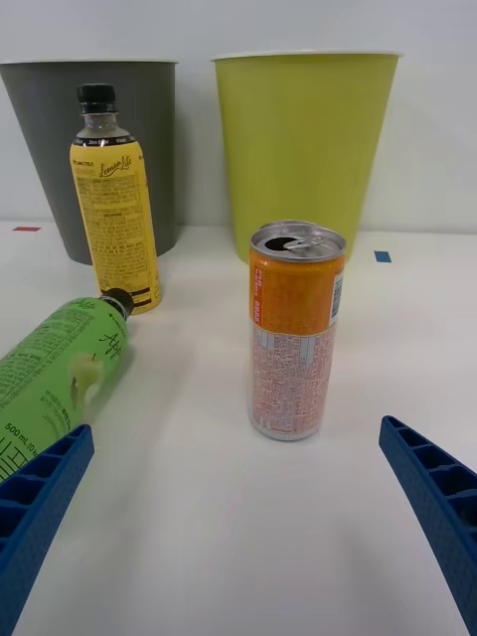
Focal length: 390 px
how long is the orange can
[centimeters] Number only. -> 14.2
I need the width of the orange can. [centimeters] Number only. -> 4.7
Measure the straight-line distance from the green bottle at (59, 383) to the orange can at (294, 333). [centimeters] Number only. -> 14.6
